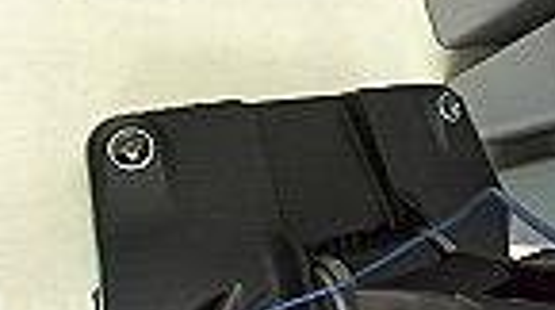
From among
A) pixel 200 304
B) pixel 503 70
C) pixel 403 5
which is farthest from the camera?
pixel 403 5

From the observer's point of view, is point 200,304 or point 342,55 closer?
point 200,304

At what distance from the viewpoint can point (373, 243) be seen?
427 mm

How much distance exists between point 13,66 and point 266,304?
0.658 metres

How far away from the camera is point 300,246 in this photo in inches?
16.65

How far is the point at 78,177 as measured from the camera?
674 mm

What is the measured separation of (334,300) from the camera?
1.220 ft

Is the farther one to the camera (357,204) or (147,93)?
(147,93)

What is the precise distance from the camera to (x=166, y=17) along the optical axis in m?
0.792

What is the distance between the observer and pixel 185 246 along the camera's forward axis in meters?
0.430

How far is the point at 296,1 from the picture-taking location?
3.022 feet

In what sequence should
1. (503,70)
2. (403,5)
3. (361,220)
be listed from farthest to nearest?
1. (403,5)
2. (503,70)
3. (361,220)

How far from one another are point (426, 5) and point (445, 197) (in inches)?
30.72

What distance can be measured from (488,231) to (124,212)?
0.560 metres

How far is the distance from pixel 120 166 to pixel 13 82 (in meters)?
0.423

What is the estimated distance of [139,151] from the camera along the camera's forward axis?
17.17 inches

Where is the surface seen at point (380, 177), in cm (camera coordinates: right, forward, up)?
(16.5, 54.9, -3.7)

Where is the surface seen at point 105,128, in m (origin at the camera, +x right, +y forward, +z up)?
(-0.214, 0.439, 0.033)

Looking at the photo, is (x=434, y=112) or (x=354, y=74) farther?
(x=354, y=74)

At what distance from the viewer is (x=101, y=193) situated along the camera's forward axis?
42.3cm

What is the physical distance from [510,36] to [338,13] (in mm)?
548

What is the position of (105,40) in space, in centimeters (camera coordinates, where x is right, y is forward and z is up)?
(-36.1, 73.8, 24.2)

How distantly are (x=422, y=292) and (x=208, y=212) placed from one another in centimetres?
27.7
